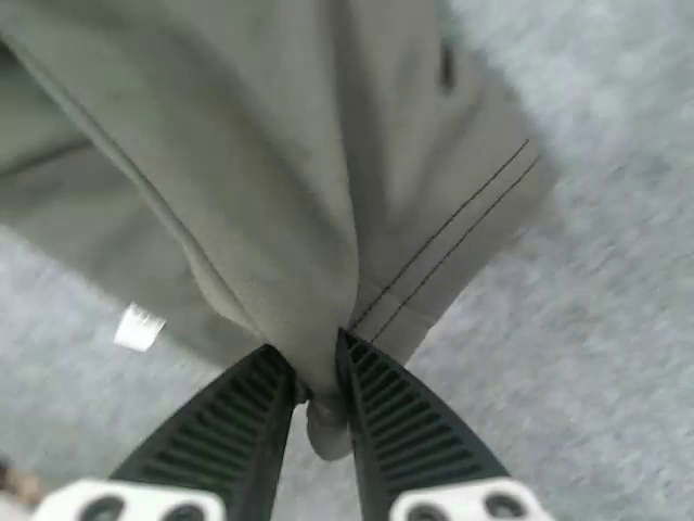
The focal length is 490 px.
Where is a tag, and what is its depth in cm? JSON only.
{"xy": [138, 327], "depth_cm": 21.5}
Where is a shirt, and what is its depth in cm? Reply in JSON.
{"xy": [271, 163], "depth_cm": 15.2}
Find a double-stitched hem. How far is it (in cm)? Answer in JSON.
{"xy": [462, 233], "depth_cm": 18.8}
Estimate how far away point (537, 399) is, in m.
0.237
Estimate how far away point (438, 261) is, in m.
0.190
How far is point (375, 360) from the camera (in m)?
0.118
